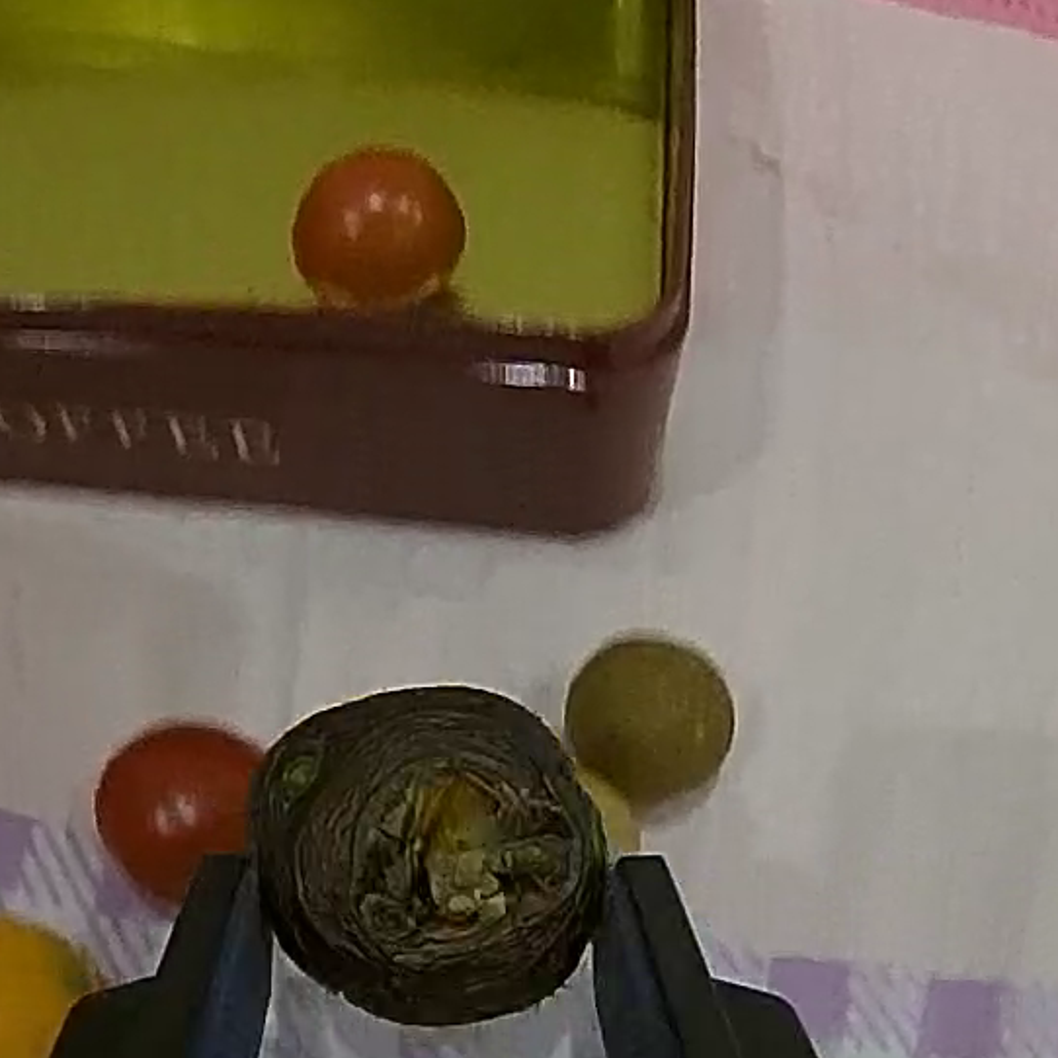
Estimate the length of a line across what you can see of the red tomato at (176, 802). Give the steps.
Real span ≈ 2.6 cm
Edges: (107, 857), (255, 742)
Span in the image = √((255 - 107)² + (857 - 742)²) = 187 px
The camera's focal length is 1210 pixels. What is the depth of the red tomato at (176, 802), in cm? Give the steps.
Depth = focal length × real span / span in the image = 1210 × 2.6 / 187 = 16.8 cm
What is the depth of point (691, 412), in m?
0.21
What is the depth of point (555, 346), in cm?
16.1
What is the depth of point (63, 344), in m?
0.17
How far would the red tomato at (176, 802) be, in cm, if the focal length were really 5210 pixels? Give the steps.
Depth = focal length × real span / span in the image = 5210 × 2.6 / 187 = 72.4 cm
